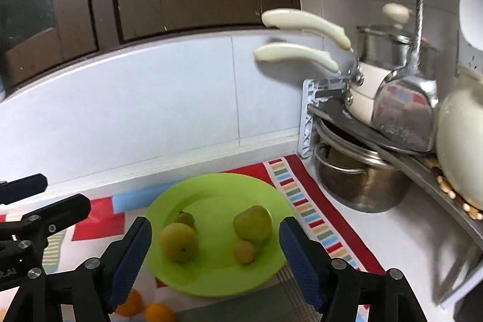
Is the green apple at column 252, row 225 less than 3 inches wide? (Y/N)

Y.

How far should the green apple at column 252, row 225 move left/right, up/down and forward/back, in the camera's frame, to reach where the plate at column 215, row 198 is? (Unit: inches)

left by 1.8, up by 0.7 and forward by 3.8

